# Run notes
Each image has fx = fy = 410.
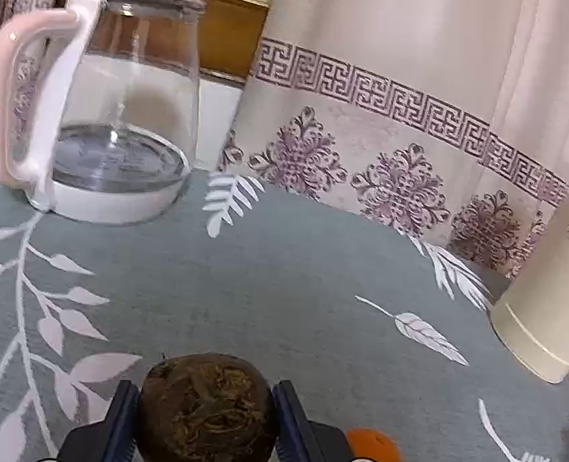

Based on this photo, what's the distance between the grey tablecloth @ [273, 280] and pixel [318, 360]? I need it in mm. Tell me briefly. Around 82 millimetres, point to point.
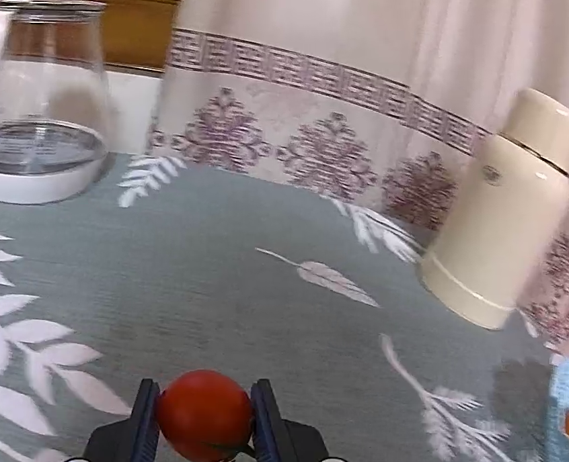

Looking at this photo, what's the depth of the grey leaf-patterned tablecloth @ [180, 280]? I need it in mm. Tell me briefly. Depth: 288 millimetres.
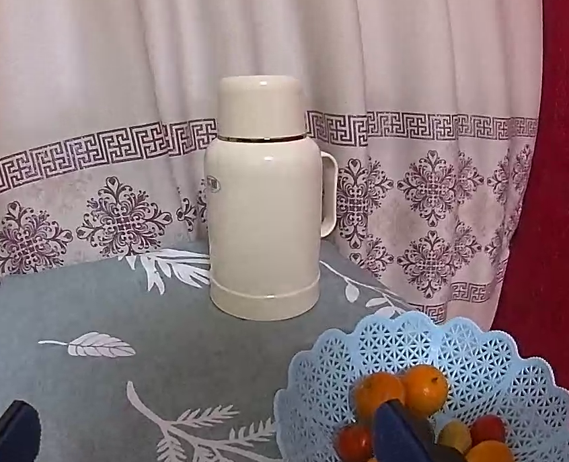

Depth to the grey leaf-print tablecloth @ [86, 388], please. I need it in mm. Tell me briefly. Around 309 millimetres.
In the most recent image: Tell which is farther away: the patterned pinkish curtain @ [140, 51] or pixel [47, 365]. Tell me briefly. The patterned pinkish curtain @ [140, 51], I'd say.
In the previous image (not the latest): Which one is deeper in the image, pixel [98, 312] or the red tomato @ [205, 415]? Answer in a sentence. Pixel [98, 312] is deeper.
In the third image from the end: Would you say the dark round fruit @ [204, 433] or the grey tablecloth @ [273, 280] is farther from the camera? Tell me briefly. The grey tablecloth, I'd say.
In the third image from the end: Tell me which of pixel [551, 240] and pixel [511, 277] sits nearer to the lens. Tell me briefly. Pixel [551, 240], I think.
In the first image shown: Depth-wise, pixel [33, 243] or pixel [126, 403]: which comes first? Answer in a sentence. The closer one is pixel [126, 403].
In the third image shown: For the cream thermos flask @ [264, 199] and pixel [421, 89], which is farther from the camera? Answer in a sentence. The farther one is pixel [421, 89].
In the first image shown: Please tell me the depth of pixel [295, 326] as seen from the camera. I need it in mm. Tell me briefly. 277 millimetres.
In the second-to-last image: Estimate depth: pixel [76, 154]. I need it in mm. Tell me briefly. 350 millimetres from the camera.
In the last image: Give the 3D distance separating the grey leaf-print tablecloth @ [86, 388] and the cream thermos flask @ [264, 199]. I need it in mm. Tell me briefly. Somewhere around 238 millimetres.
